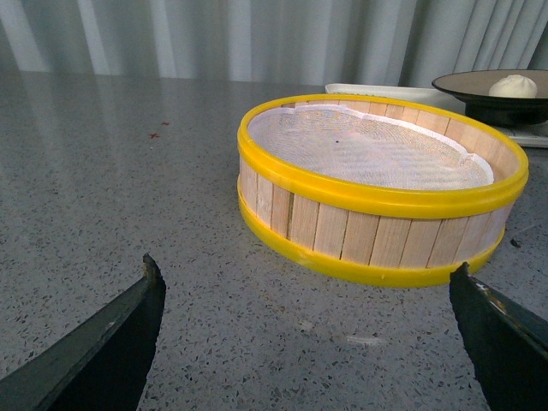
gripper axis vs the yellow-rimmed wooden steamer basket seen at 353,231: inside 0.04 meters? no
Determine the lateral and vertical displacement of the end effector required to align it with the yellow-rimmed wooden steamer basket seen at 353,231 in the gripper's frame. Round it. In gripper coordinates, pointing the fingers straight at the yellow-rimmed wooden steamer basket seen at 353,231 calls for a shift of 4 centimeters right and 4 centimeters down.
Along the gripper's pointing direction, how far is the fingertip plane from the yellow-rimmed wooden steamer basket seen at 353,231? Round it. In the pointing direction, the distance still to close between the jaws and the yellow-rimmed wooden steamer basket seen at 353,231 is 8 centimeters.
